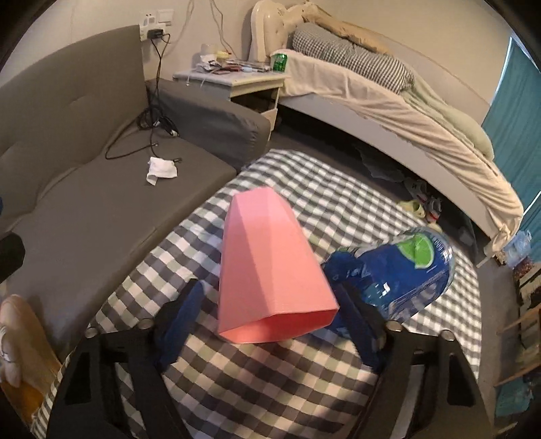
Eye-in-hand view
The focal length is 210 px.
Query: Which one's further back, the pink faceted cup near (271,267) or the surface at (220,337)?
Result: surface at (220,337)
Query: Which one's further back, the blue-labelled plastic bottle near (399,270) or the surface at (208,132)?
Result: surface at (208,132)
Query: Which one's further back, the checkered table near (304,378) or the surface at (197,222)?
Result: surface at (197,222)
